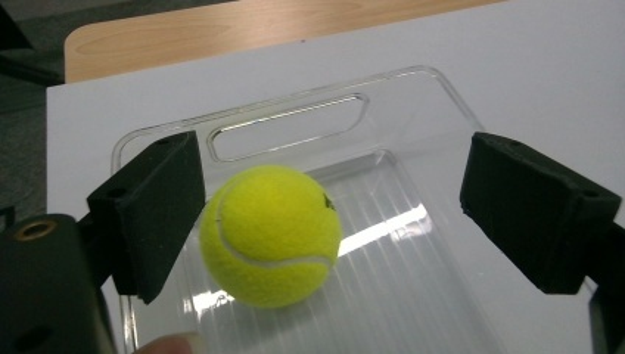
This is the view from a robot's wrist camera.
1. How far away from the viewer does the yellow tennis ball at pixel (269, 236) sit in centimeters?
12.7 cm
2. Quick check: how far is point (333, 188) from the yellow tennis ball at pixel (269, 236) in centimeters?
9.0 cm
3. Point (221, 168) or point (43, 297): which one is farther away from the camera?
point (221, 168)
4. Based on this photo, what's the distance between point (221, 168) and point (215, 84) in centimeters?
8.1 cm
